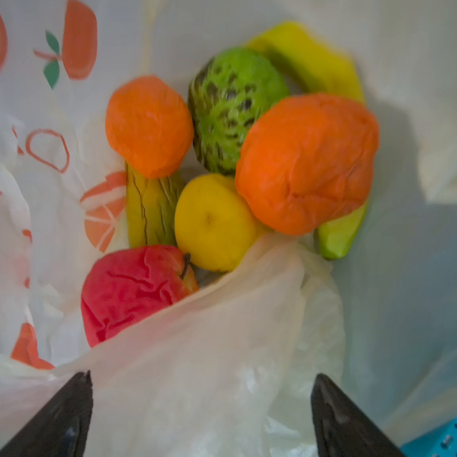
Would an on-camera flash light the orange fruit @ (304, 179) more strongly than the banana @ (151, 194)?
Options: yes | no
yes
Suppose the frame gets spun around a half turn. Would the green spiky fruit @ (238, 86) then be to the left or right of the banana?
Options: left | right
left
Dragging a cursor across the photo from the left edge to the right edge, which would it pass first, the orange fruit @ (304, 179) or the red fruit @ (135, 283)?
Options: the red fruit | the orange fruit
the red fruit
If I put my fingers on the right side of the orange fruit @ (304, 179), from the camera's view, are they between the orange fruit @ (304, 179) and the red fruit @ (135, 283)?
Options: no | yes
no
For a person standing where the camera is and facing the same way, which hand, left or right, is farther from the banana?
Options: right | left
right
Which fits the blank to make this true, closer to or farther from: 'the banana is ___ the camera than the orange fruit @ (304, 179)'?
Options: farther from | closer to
farther from
